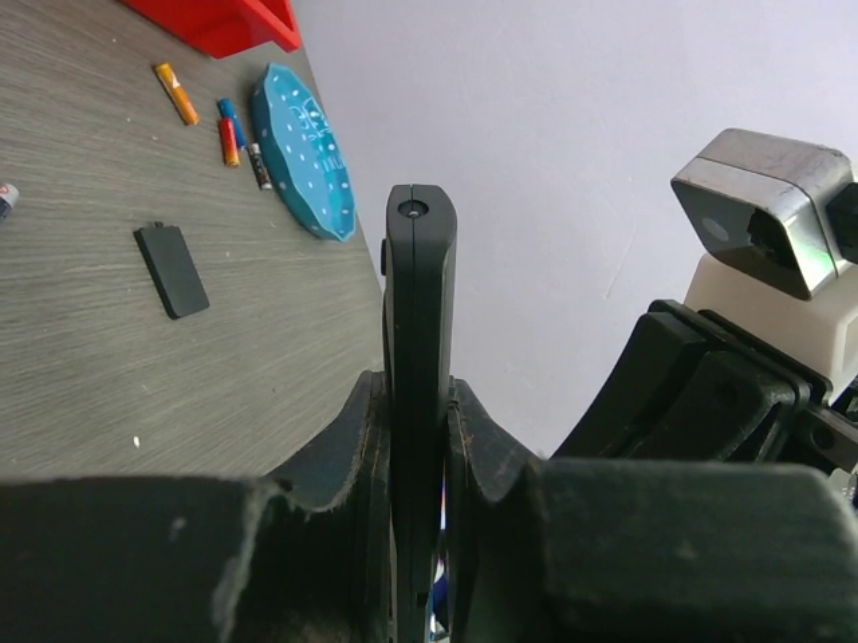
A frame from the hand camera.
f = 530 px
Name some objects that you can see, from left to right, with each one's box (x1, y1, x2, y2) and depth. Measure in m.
- blue battery: [0, 184, 20, 221]; 0.223 m
- orange battery: [154, 63, 200, 126]; 0.369 m
- blue battery: [217, 98, 247, 149]; 0.444 m
- orange battery: [220, 117, 240, 167]; 0.428 m
- black battery: [248, 143, 272, 190]; 0.478 m
- blue plastic basket: [252, 63, 357, 241]; 0.585 m

